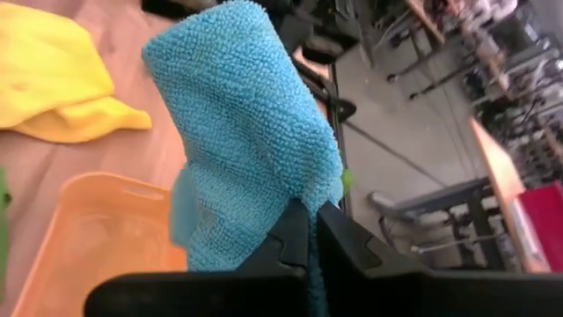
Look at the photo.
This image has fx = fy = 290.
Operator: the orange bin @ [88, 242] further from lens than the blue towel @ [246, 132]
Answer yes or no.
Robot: Yes
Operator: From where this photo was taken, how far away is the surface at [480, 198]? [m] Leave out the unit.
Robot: 2.00
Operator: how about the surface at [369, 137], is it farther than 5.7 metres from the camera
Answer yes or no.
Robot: No
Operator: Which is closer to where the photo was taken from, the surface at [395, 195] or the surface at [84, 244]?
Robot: surface at [84, 244]
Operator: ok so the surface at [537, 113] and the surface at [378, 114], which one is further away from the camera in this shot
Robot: surface at [537, 113]
